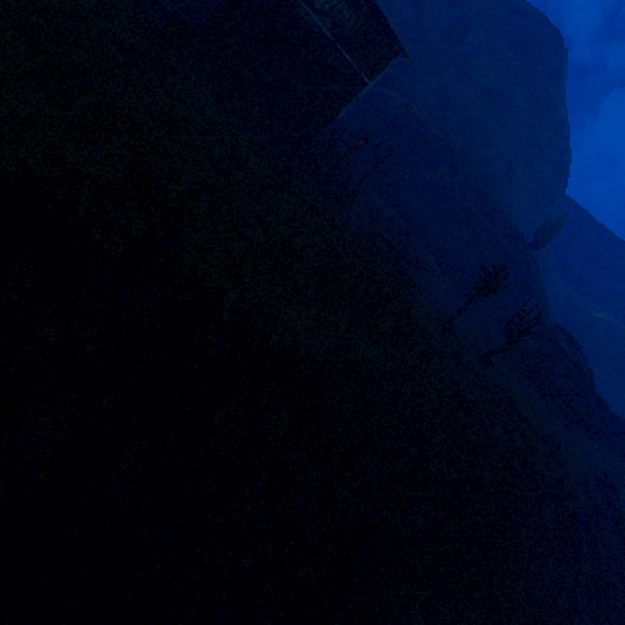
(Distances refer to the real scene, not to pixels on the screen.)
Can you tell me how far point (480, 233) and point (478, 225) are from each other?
59 centimetres

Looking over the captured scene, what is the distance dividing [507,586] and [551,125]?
56.6 meters

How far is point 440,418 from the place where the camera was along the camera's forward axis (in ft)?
61.6

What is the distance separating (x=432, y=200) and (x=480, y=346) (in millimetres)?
14567

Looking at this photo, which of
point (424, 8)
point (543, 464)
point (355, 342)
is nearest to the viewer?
point (355, 342)

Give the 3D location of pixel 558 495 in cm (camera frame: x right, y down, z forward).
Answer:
(876, 634, 2270)

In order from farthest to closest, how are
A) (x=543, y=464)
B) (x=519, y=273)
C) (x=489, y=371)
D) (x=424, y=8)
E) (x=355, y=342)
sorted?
1. (x=424, y=8)
2. (x=519, y=273)
3. (x=489, y=371)
4. (x=543, y=464)
5. (x=355, y=342)

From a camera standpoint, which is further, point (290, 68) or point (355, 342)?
point (290, 68)

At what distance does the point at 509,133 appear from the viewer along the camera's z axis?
56937 mm

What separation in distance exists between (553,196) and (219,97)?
179 feet

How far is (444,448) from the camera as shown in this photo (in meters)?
18.2

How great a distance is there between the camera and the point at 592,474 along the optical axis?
31.3 meters

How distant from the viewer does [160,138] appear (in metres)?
15.4

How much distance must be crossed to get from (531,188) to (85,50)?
55430mm

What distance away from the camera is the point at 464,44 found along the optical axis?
57.8 meters

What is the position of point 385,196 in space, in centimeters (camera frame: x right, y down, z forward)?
(517, -821, 4300)

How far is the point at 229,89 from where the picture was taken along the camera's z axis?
24.5 meters

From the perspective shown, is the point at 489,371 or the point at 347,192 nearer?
the point at 489,371

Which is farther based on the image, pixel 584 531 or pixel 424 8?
pixel 424 8

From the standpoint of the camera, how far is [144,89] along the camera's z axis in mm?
16943

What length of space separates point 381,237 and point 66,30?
16.7 m

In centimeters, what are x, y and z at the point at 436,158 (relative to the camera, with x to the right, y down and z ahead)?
(915, -1131, 4444)

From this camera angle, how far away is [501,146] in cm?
5519
